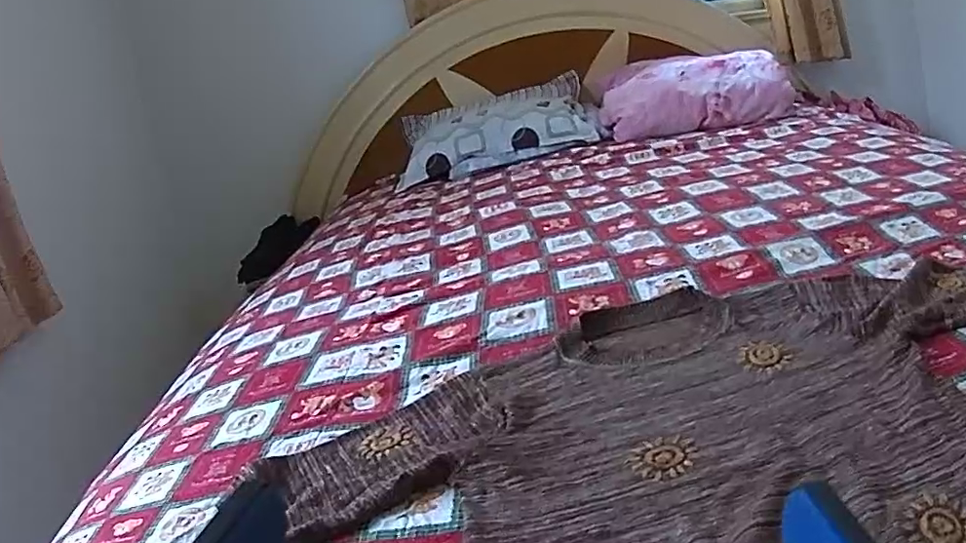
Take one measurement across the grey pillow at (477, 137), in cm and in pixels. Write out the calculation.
Real size ≈ 55.5 cm
Edges: (411, 155), (589, 109)
Size in pixels = √((589 − 411)² + (155 − 109)²) = 184 px
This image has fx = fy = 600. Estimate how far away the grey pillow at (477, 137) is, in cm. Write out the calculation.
Distance = focal length × real size ÷ size in pixels = 600 × 55.5 ÷ 184 = 181.0 cm
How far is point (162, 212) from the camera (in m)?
1.847
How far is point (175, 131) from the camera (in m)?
1.908
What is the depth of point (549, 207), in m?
1.168
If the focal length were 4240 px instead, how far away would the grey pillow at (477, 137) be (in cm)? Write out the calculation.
Distance = focal length × real size ÷ size in pixels = 4240 × 55.5 ÷ 184 = 1278.9 cm
